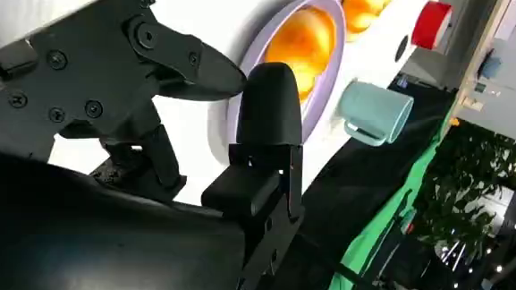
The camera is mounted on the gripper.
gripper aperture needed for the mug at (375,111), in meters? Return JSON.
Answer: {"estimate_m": 0.112}
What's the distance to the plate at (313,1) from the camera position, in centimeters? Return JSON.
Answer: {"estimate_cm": 31.7}
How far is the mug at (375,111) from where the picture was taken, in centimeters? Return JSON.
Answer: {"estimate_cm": 53.1}
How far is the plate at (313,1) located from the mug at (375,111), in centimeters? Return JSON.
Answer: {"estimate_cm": 26.2}
